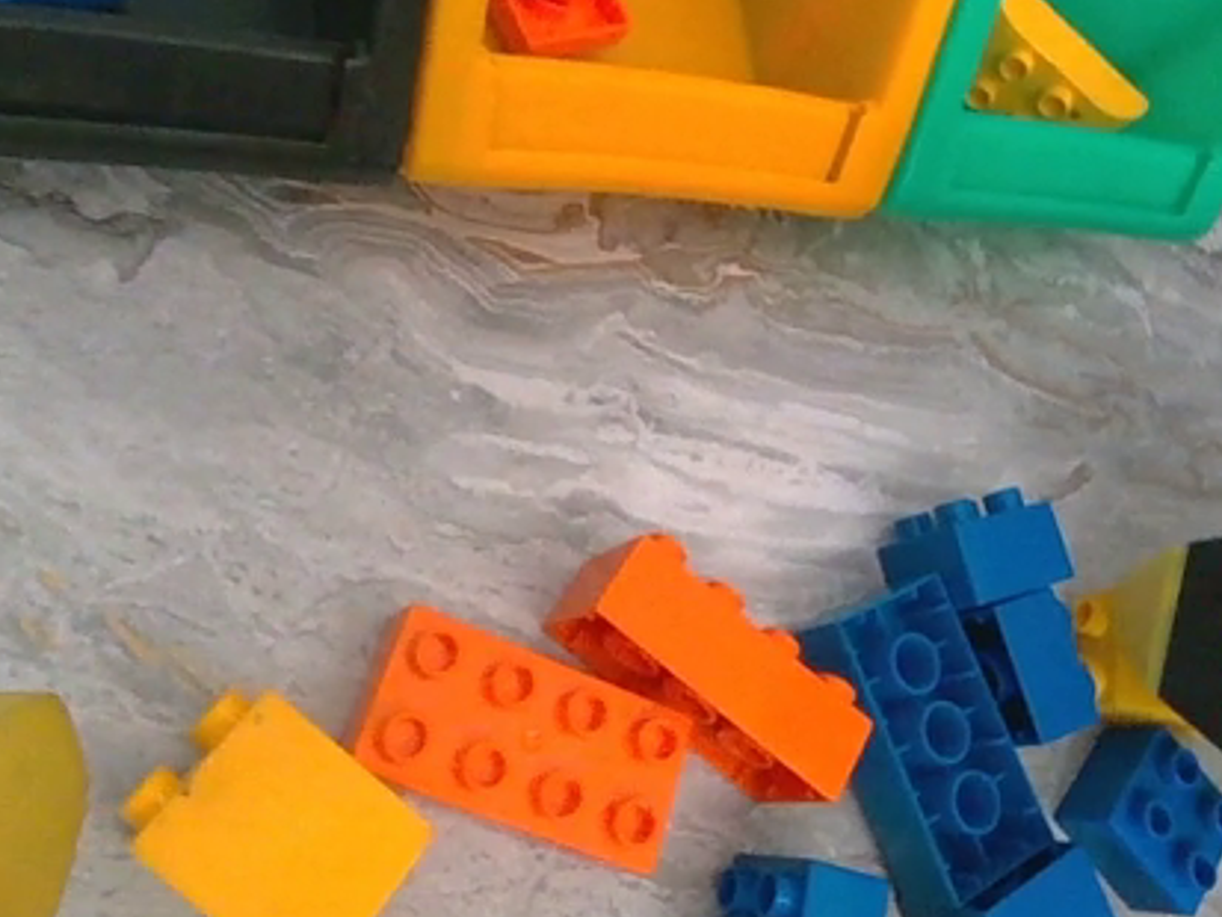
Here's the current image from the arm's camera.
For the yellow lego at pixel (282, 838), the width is 3.8cm.
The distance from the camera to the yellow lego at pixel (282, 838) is 18.8cm.
